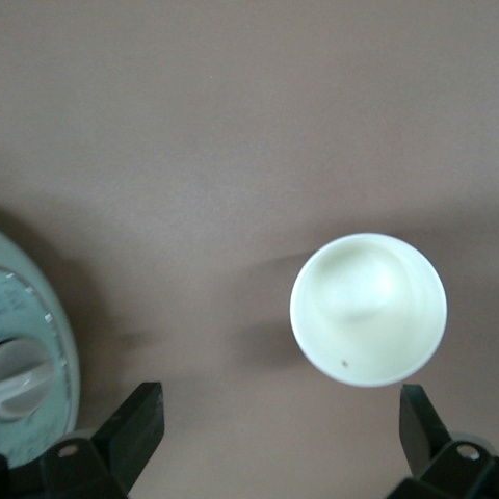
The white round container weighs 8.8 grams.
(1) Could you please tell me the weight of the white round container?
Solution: 8.8 grams
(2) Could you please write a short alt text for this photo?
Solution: A white round bowl or cup and part of a pale green dial device sit on a plain surface, seen from above a black gripper.
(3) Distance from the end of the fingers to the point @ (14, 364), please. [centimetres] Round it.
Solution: ~14 cm
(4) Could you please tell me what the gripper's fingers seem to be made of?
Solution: Black plastic or coated metal
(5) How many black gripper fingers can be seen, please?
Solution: Two
